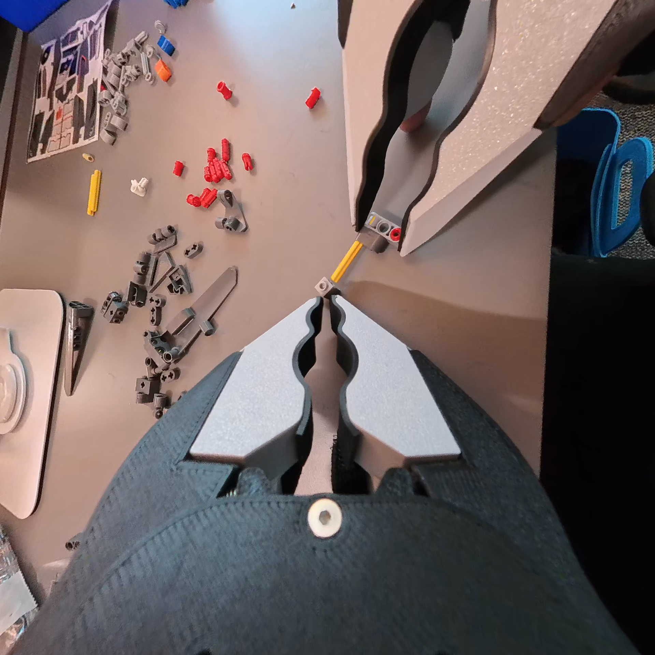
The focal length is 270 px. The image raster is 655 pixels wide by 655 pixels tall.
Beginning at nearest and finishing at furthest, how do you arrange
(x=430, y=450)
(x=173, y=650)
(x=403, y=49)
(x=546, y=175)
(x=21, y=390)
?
(x=173, y=650) < (x=430, y=450) < (x=403, y=49) < (x=546, y=175) < (x=21, y=390)

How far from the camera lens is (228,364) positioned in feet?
0.29

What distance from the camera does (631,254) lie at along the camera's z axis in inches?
25.50

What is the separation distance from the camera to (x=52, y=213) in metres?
0.30

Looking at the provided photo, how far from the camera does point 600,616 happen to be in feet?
0.14

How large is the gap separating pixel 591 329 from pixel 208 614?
0.31 metres

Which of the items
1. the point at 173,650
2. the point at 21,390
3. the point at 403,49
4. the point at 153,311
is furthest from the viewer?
the point at 21,390

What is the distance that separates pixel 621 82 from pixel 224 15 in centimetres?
99.4

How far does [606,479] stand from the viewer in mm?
117

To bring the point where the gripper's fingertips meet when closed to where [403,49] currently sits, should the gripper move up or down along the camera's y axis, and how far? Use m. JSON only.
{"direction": "up", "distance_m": 0.075}

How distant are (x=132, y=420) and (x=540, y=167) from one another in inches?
11.85

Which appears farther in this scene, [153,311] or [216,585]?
[153,311]

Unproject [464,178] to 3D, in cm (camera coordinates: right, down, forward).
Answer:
(4.6, -5.0, 9.2)

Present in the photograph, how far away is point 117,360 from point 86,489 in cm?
11.4

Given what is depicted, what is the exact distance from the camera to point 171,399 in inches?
7.92

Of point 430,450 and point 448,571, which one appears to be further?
point 430,450

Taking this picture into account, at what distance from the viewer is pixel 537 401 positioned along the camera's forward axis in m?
0.11

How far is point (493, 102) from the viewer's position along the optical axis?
0.256ft

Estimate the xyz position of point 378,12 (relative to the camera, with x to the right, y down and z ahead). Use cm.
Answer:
(1.6, -9.6, 8.4)

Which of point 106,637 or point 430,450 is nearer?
point 106,637

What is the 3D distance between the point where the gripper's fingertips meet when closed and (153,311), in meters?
0.15

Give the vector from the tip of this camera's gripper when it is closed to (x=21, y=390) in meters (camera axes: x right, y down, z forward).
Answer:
(-0.311, 0.079, 0.128)

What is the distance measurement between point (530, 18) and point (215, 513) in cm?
13.0

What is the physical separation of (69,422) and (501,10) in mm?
376

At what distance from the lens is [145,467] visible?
6.1cm

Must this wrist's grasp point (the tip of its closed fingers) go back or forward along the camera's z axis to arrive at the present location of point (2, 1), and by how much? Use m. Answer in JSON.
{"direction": "forward", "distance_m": 0.178}

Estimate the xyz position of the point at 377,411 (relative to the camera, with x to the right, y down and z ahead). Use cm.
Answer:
(1.3, 2.3, 7.4)
